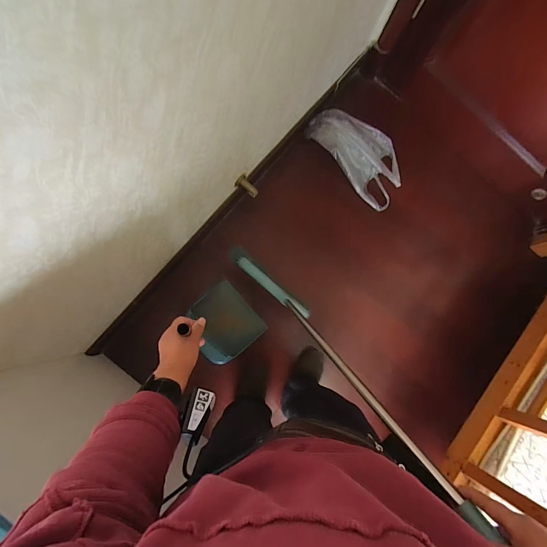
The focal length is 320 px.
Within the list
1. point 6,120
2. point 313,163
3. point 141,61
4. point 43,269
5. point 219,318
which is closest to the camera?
point 6,120

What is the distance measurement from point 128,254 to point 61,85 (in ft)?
1.527

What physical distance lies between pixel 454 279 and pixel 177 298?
1.228 meters

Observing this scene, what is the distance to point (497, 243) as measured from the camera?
4.451 ft

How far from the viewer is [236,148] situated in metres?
0.881

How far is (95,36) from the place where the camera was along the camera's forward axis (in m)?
0.337

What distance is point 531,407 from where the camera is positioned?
2.831ft

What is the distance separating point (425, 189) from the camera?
4.854 feet

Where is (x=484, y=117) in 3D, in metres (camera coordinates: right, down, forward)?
(0.799, -0.593, 1.228)

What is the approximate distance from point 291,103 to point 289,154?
22.6cm

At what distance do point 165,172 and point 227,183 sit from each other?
389mm

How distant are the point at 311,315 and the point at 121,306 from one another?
0.671 metres

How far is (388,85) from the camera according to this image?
134.1 cm

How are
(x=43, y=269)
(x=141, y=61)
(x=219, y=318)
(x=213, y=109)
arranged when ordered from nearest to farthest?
(x=141, y=61), (x=43, y=269), (x=213, y=109), (x=219, y=318)

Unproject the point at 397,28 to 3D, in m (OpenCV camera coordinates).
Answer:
(0.446, -0.882, 1.163)

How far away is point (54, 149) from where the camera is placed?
0.395 meters

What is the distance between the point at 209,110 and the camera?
24.79 inches

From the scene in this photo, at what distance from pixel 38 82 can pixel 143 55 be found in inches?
5.35

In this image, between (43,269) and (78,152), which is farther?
(43,269)

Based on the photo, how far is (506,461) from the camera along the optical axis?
2.772ft

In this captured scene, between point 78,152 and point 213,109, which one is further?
point 213,109

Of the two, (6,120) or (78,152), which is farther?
(78,152)

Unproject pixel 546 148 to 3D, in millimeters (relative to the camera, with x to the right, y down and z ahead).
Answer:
(992, -452, 1174)
